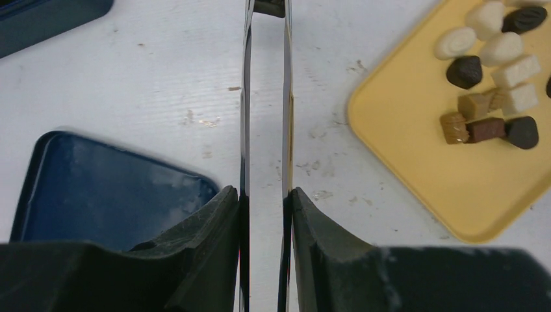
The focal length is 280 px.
The cream cube seen at (525, 67) lies ahead of the gripper tips, along the gripper axis, by 6.3 inches.
Relative to the camera, the yellow tray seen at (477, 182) sits at a depth of 11.8 inches.
Measured along the approach axis, the fingertips are short of the round cream-white chocolate seen at (456, 42) by 6.8 inches.
Measured sideways from the fingers, the position of the yellow tray is 8.8 inches to the right.
The lateral move that lines the hand up with the round cream-white chocolate seen at (456, 42) is 6.9 inches to the right.
